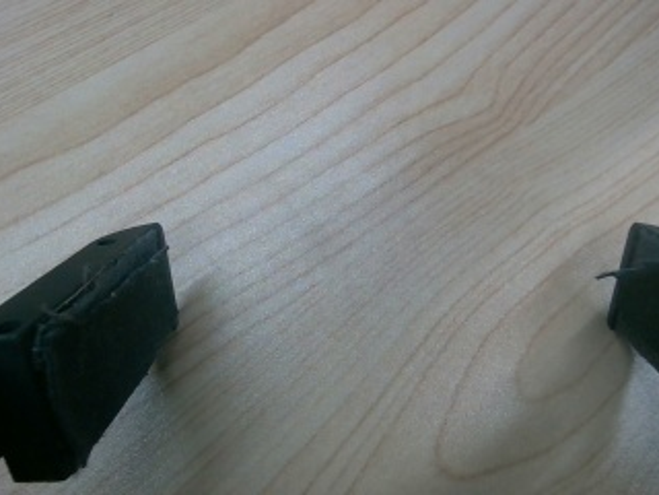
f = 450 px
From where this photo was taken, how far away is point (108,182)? 12 centimetres.
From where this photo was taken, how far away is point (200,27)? 13 centimetres.
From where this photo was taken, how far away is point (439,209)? 11 centimetres.
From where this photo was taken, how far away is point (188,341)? 10 centimetres.
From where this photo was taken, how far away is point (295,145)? 12 centimetres.
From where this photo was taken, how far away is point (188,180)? 12 centimetres.
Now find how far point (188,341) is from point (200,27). 9 centimetres.
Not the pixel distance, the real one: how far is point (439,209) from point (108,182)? 8 centimetres.
